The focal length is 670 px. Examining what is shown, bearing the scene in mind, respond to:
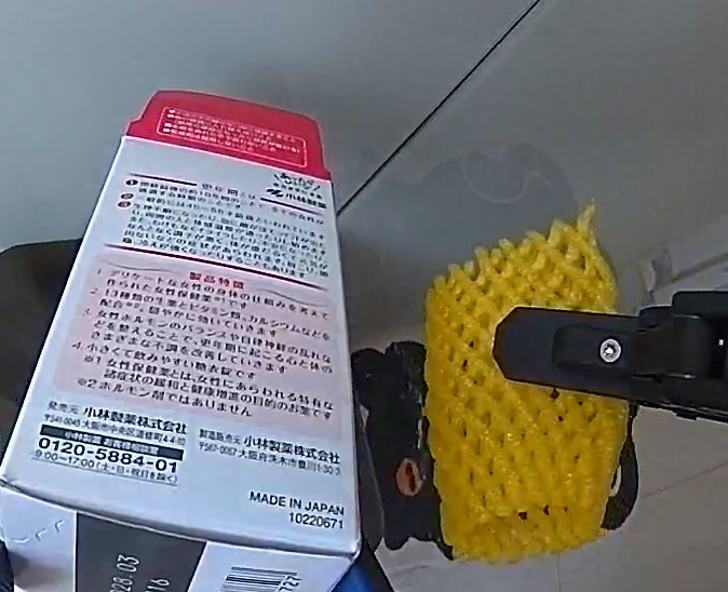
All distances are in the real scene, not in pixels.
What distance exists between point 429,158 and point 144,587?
0.279 meters

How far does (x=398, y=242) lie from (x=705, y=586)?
0.954 m

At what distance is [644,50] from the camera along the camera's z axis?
10.62 inches

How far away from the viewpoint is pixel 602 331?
137mm

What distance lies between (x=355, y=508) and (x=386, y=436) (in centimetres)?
68.8

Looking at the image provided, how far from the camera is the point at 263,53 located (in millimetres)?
224

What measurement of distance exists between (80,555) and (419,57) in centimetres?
21.7

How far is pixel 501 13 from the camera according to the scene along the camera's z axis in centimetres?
23.1

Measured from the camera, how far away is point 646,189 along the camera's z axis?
0.457 m

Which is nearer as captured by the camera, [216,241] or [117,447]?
[117,447]

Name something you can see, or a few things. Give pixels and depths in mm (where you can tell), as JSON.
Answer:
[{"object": "yellow net", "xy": [523, 395]}, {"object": "bin", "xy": [21, 309], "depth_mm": 312}]

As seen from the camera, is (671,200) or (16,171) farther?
(671,200)

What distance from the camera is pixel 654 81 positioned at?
0.983ft

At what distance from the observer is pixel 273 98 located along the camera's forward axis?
0.254 m

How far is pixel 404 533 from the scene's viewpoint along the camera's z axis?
0.752 m

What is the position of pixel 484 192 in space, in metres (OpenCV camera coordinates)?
(0.076, -0.063, 0.404)

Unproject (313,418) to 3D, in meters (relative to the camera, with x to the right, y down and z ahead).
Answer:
(-0.008, 0.021, 0.111)

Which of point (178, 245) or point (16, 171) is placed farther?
point (16, 171)
